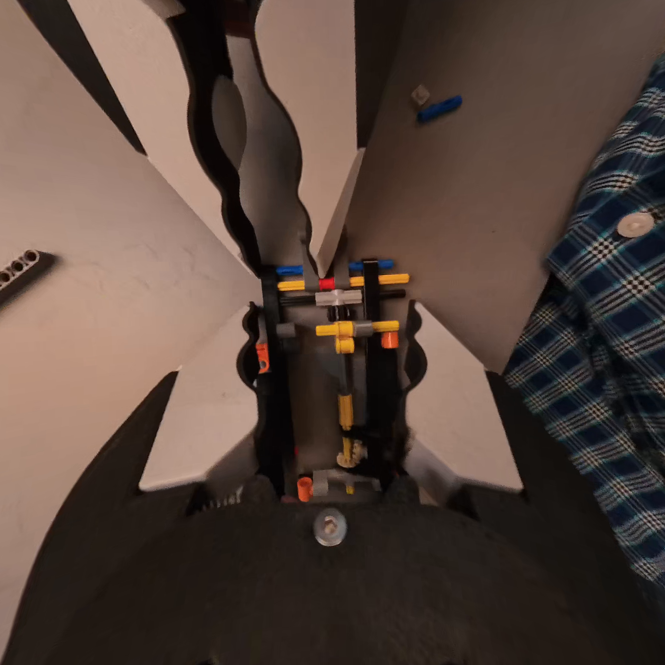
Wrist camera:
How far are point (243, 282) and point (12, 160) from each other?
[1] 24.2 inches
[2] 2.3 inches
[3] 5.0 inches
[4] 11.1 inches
3
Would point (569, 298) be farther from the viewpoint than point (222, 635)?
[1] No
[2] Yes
2
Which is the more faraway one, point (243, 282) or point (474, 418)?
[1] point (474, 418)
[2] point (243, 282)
2
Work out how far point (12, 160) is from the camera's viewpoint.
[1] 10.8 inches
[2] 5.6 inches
2
